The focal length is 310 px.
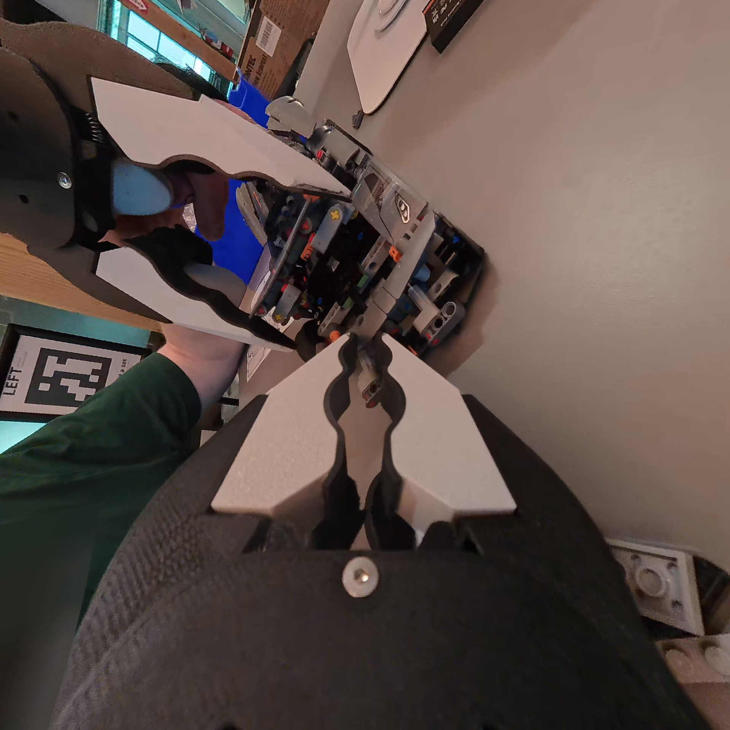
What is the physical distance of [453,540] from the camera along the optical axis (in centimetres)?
5.8

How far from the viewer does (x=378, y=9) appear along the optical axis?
1.010 ft

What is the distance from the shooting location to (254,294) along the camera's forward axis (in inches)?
19.68

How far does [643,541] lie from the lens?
0.287ft

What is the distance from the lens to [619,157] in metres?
0.114

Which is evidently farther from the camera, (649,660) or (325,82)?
(325,82)

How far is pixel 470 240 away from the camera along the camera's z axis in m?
0.144

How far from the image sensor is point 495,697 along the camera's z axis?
38mm

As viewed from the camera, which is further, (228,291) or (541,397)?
(228,291)

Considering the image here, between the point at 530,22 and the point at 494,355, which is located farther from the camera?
the point at 530,22

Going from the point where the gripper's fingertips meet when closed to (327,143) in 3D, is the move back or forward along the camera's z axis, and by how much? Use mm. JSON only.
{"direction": "forward", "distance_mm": 63}

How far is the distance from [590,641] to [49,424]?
0.519 metres

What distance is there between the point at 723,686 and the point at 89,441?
500 mm

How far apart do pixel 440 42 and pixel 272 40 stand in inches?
31.24

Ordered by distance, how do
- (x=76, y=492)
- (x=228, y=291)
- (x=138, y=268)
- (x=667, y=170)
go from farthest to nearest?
(x=76, y=492)
(x=228, y=291)
(x=138, y=268)
(x=667, y=170)

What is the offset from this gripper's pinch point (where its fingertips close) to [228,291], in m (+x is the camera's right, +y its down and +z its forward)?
(-0.084, -0.030, 0.035)

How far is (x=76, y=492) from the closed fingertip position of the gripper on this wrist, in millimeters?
390

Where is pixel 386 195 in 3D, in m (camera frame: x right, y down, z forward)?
(0.011, -0.083, 0.150)

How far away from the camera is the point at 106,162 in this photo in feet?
0.455

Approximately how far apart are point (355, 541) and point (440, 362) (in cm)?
11.6

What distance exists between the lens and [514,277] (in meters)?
0.138

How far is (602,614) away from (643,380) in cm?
7.6

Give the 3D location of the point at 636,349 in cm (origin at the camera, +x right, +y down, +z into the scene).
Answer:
(8.7, -0.5, 9.8)

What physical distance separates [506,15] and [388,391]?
23.6 centimetres

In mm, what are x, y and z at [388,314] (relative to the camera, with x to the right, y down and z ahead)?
(11, -24, 144)

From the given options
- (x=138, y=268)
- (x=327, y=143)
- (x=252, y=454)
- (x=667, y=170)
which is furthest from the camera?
(x=327, y=143)

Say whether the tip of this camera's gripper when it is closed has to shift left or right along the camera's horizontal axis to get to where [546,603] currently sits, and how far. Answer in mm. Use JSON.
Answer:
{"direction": "right", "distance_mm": 27}
